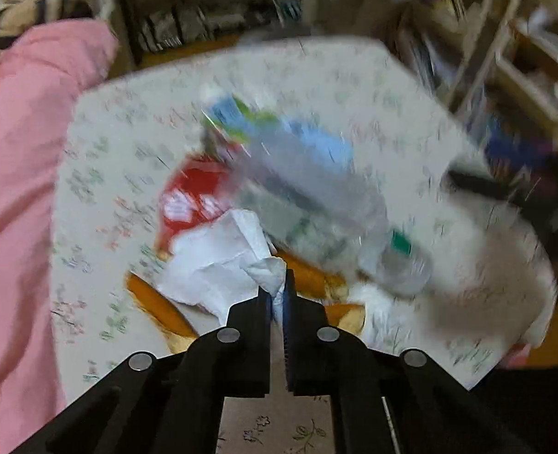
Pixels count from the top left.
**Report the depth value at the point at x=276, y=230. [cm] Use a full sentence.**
The point at x=276, y=230 appears at a camera distance of 16.9cm.

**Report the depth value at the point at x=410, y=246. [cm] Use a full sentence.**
The point at x=410, y=246 appears at a camera distance of 18.7cm.

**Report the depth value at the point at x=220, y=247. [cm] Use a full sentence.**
The point at x=220, y=247 appears at a camera distance of 14.5cm.

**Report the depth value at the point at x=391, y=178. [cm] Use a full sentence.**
The point at x=391, y=178 appears at a camera distance of 27.1cm.

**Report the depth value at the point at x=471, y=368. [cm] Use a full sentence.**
The point at x=471, y=368 appears at a camera distance of 18.1cm.

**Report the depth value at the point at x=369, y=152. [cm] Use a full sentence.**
The point at x=369, y=152 appears at a camera distance of 28.6cm.

